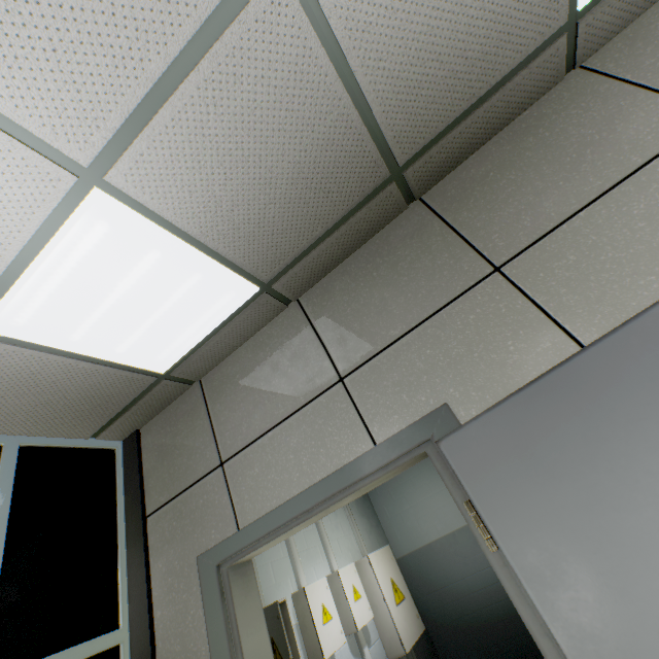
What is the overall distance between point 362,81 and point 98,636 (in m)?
3.24

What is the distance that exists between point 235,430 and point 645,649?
196cm

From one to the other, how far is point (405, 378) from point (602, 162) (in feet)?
4.44

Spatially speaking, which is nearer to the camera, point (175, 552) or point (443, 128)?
point (443, 128)

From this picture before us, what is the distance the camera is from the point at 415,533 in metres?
4.74

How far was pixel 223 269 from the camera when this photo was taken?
1.83 m

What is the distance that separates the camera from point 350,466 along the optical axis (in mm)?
1640

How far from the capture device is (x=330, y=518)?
4.11m

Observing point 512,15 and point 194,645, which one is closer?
point 512,15

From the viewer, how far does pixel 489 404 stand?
56.6 inches

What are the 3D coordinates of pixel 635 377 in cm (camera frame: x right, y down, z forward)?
(97, 15, 105)

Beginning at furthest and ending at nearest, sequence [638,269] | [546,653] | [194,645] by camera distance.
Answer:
1. [194,645]
2. [638,269]
3. [546,653]

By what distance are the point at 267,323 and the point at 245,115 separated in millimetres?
1301

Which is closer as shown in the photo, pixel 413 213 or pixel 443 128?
pixel 443 128

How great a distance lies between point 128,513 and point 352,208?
8.64ft

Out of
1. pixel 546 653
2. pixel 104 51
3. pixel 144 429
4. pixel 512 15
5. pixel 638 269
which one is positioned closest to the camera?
pixel 104 51

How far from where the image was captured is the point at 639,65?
157 cm

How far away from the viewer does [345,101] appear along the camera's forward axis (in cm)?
141

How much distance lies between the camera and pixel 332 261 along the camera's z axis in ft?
6.90

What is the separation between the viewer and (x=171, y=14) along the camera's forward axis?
1024 millimetres

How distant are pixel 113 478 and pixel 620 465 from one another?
3.06 metres

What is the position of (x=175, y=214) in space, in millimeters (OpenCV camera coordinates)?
(-699, -521, 1496)

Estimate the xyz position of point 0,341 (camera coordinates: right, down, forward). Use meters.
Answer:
(-1.64, 0.06, 1.64)
